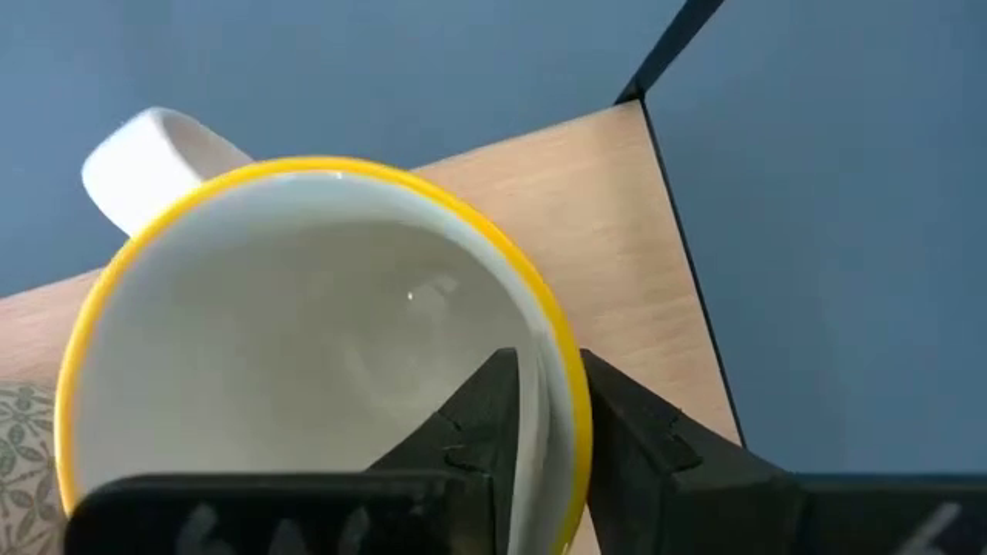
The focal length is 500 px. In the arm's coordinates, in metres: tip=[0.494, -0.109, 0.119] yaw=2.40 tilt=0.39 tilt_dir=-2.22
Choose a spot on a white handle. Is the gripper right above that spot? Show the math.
White handle: pixel (162, 167)
Going straight down, the gripper lands at: (531, 335)
Gap right in the image ≈ -0.080 m
Gap up in the image ≈ 0.042 m
Image right, in the arm's axes = (cos(yaw), sin(yaw)) = (cos(2.40), sin(2.40)) = (-0.737, 0.675)
Image up, in the arm's axes = (-sin(yaw), cos(yaw)) = (-0.675, -0.737)
Move = gap right × image right + gap up × image up = -0.080 × (-0.737, 0.675) + 0.042 × (-0.675, -0.737) = (0.031, -0.085) m
Target = tip + move = (0.494, -0.109) + (0.031, -0.085) = (0.525, -0.194) m
Length of the move = √(0.031² + (-0.085)²) = 0.090 m
Lined up (within 0.02 m)? 0.090 ≥ 0.02, so no
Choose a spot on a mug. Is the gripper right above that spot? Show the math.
Mug: pixel (310, 293)
Going straight down, the gripper lands at: (531, 335)
Gap right in the image ≈ -0.062 m
Gap up in the image ≈ 0.017 m
Image right, in the arm's axes = (cos(yaw), sin(yaw)) = (cos(2.40), sin(2.40)) = (-0.737, 0.675)
Image up, in the arm's axes = (-sin(yaw), cos(yaw)) = (-0.675, -0.737)
Move = gap right × image right + gap up × image up = -0.062 × (-0.737, 0.675) + 0.017 × (-0.675, -0.737) = (0.034, -0.054) m
Target = tip + move = (0.494, -0.109) + (0.034, -0.054) = (0.528, -0.163) m
Length of the move = √(0.034² + (-0.054)²) = 0.064 m
Lined up (within 0.02 m)? 0.064 ≥ 0.02, so no
